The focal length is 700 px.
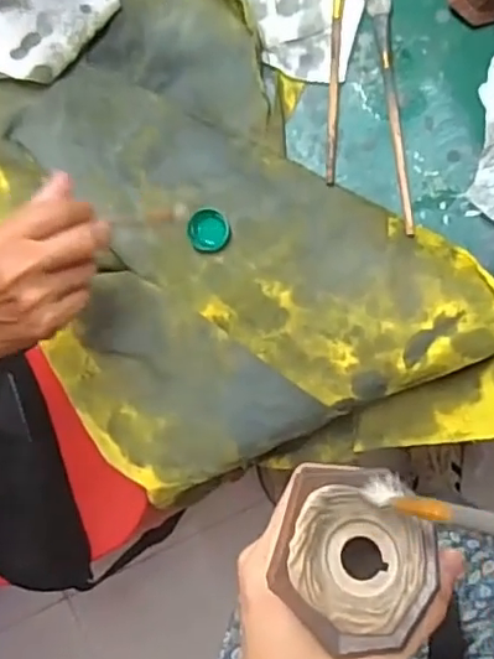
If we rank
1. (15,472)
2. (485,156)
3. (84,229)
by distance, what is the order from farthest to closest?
(15,472)
(485,156)
(84,229)

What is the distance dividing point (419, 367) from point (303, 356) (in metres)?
0.086

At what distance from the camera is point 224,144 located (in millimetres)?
535

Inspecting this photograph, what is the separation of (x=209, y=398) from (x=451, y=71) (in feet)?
0.990

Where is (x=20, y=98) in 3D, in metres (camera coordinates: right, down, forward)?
(-0.174, -0.177, 0.529)

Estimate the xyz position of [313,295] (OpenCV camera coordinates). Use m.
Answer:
(0.050, -0.026, 0.531)

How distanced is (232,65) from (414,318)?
0.774ft

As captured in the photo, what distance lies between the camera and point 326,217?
0.528 m

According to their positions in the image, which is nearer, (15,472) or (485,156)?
(485,156)

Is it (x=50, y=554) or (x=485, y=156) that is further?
(x=50, y=554)

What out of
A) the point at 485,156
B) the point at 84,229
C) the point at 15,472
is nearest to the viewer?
the point at 84,229

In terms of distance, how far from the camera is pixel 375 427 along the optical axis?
587mm

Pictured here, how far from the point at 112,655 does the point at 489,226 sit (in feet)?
3.666

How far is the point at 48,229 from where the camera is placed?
402 mm

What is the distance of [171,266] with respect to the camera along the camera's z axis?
0.537 meters

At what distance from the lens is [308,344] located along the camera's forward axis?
533mm

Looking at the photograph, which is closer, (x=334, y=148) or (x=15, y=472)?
(x=334, y=148)

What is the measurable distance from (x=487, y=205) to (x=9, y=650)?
121.5cm

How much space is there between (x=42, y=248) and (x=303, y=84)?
25.0 cm

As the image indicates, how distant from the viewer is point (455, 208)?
522 mm

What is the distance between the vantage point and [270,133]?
0.526 m

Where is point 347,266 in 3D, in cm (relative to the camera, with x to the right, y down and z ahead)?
(7.5, -4.7, 53.0)

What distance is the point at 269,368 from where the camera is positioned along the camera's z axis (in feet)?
1.726
